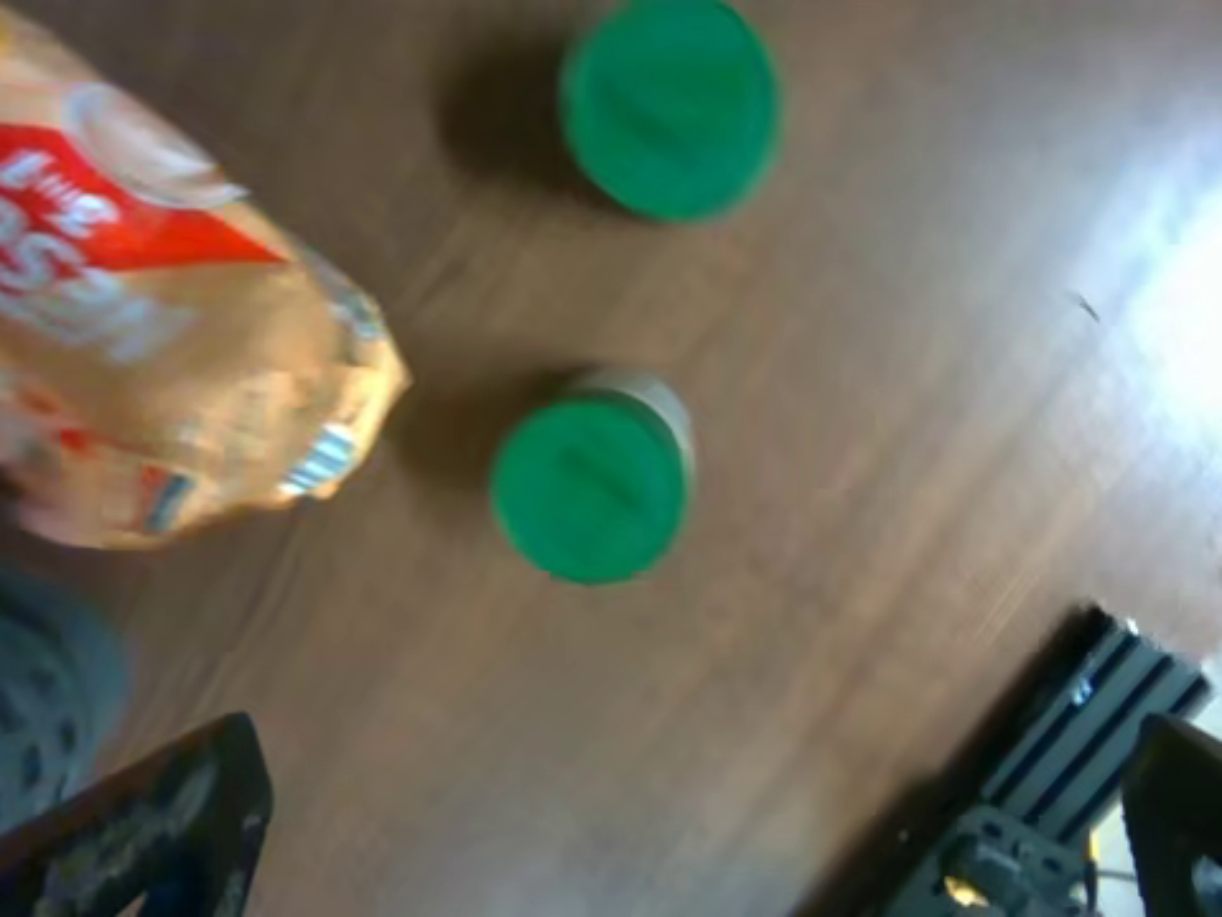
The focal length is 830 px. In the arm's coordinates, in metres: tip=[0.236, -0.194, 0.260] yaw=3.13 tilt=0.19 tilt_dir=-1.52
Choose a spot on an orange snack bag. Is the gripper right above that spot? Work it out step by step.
Orange snack bag: at (148, 357)
Where the gripper would land: (716, 388)
Offset right in the picture ≈ -0.154 m
Offset up in the picture ≈ 0.028 m
Picture right, in the arm's axes = (cos(yaw), sin(yaw)) = (cos(3.13), sin(3.13)) = (-1.000, 0.012)
Picture up, in the arm's axes = (-sin(yaw), cos(yaw)) = (-0.012, -1.000)
Move = offset right * picture right + offset up * picture up = -0.154 * (-1.000, 0.012) + 0.028 * (-0.012, -1.000) = (0.154, -0.030) m
New position = tip + move = (0.236, -0.194) + (0.154, -0.030) = (0.390, -0.224) m
Length of the move = sqrt(0.154^2 + (-0.030)^2) = 0.157 m
Lined up (within 0.02 m)? 0.157 >= 0.02, so no
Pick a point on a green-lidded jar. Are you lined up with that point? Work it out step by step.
Green-lidded jar: at (596, 457)
Where the gripper would land: (716, 388)
Offset right in the picture ≈ -0.040 m
Offset up in the picture ≈ -0.010 m
Picture right, in the arm's axes = (cos(yaw), sin(yaw)) = (cos(3.13), sin(3.13)) = (-1.000, 0.012)
Picture up, in the arm's axes = (-sin(yaw), cos(yaw)) = (-0.012, -1.000)
Move = offset right * picture right + offset up * picture up = -0.040 * (-1.000, 0.012) + (-0.010) * (-0.012, -1.000) = (0.040, 0.010) m
New position = tip + move = (0.236, -0.194) + (0.040, 0.010) = (0.276, -0.184) m
Length of the move = sqrt(0.040^2 + 0.010^2) = 0.041 m
Lined up (within 0.02 m)? 0.041 >= 0.02, so no
